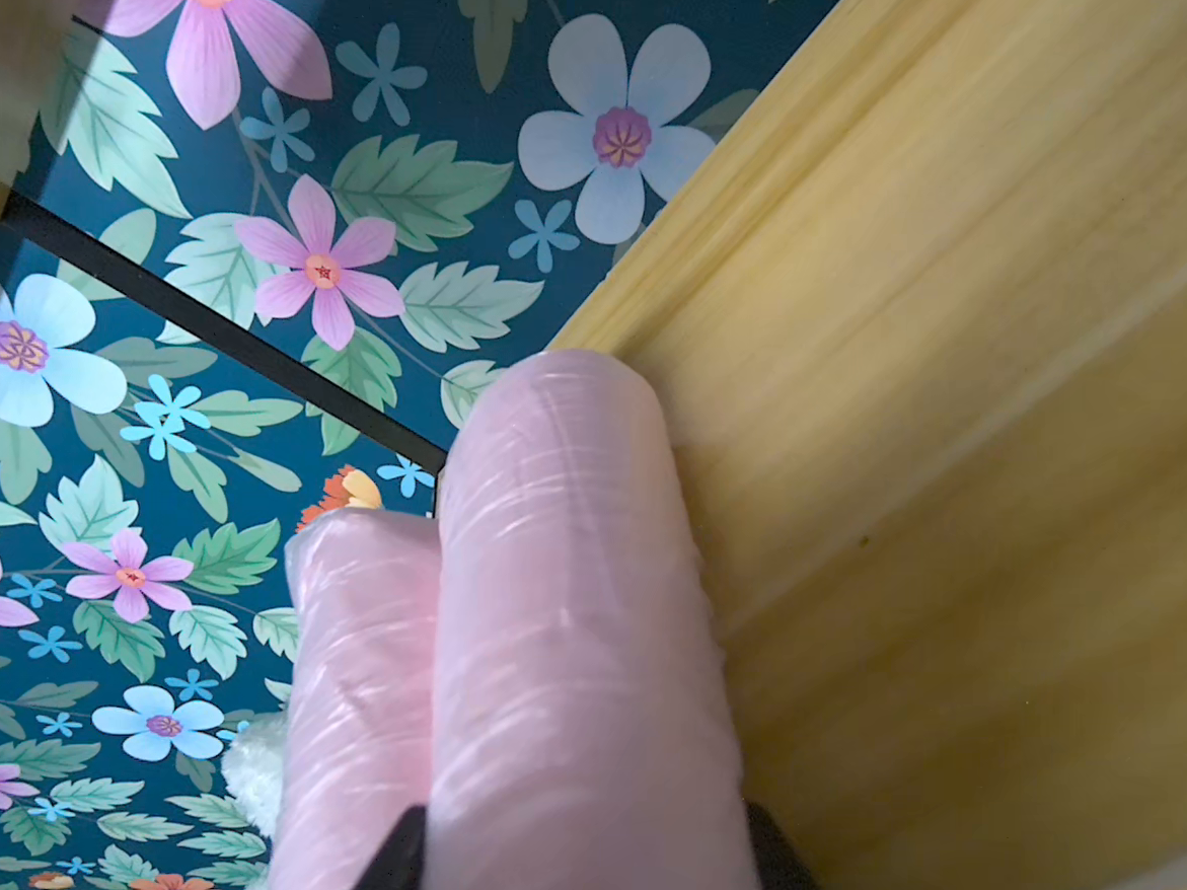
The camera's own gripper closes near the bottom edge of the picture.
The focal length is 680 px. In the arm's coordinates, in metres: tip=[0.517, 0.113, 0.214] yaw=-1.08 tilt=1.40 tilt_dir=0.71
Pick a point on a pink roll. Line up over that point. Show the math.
Pink roll: pixel (564, 650)
Where the gripper would land: (601, 847)
Gap right in the image ≈ 0.015 m (measured in the arm's xy plane; from this camera angle, the point appears left of the landing spot)
Gap up in the image ≈ 0.015 m
Image right, in the arm's axes = (cos(yaw), sin(yaw)) = (cos(-1.08), sin(-1.08)) = (0.471, -0.882)
Image up, in the arm's axes = (-sin(yaw), cos(yaw)) = (0.882, 0.471)
Move = gap right × image right + gap up × image up = 0.015 × (0.471, -0.882) + 0.015 × (0.882, 0.471) = (0.020, -0.006) m
Target = tip + move = (0.517, 0.113) + (0.020, -0.006) = (0.537, 0.107) m
Length of the move = √(0.020² + (-0.006)²) = 0.021 m
Lined up already (within 0.02 m)? 0.021 ≥ 0.02, so no
